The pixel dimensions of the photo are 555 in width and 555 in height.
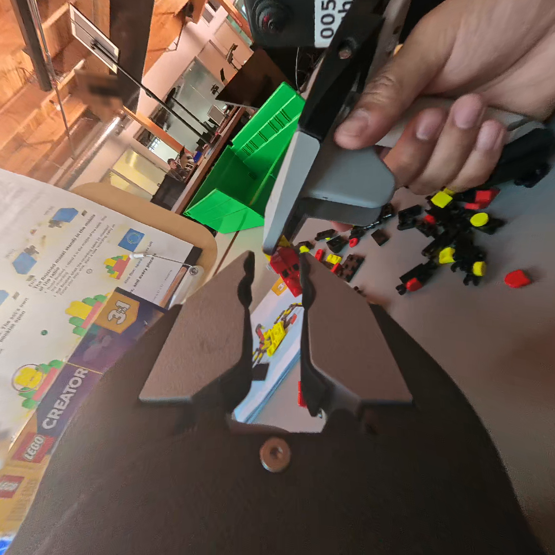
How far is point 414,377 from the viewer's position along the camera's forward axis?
0.224ft

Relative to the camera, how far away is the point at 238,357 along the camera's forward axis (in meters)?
0.074

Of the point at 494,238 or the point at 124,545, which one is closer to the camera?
the point at 124,545

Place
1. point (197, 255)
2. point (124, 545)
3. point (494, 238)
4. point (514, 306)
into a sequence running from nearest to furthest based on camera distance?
point (124, 545) → point (514, 306) → point (494, 238) → point (197, 255)

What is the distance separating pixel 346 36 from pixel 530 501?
195 millimetres

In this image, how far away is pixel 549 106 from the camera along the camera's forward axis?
0.425 feet

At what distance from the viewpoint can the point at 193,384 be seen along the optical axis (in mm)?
66

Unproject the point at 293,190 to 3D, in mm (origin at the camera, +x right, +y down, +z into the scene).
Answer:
(8, -45, 132)

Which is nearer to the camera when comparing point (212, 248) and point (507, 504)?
point (507, 504)

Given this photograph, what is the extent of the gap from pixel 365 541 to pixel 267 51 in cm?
107.5

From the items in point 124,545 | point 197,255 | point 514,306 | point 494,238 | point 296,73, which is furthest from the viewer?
point 296,73

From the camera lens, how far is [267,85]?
2.432 ft

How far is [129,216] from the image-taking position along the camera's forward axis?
14.60 inches

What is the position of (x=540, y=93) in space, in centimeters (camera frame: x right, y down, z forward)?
(12.9, -9.0, 12.5)

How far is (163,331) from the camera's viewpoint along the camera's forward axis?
82 millimetres

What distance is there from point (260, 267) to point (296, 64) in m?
0.703

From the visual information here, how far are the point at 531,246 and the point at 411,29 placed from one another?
14.0 cm

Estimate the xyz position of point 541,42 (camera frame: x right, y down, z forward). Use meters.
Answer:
(0.119, -0.106, 0.114)

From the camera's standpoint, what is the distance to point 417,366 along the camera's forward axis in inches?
2.81

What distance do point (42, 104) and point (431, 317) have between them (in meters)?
6.444

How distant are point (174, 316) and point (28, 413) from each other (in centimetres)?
33.7

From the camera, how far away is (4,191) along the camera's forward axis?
0.369 metres

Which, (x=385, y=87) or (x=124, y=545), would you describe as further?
(x=385, y=87)
